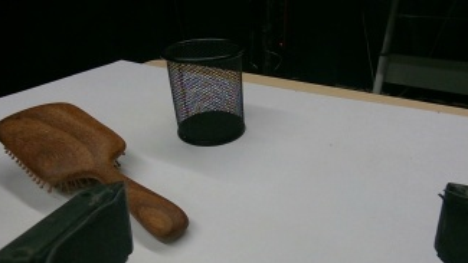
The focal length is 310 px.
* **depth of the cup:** 32 cm
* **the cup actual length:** 13 cm
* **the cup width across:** 8 cm
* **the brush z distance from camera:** 27 cm
